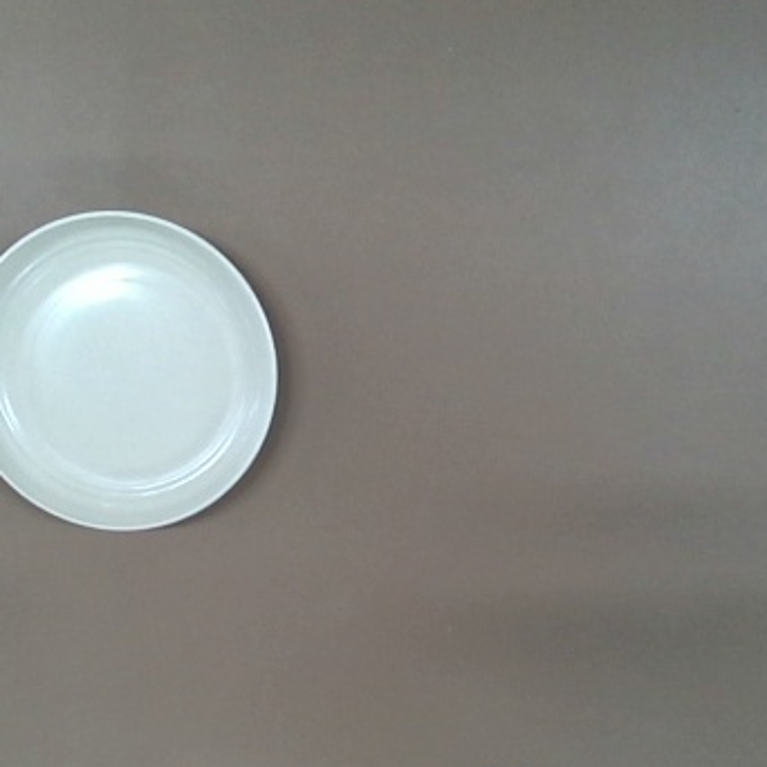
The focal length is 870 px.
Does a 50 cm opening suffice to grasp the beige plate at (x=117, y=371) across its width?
yes

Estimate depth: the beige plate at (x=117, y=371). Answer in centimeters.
55.9 cm

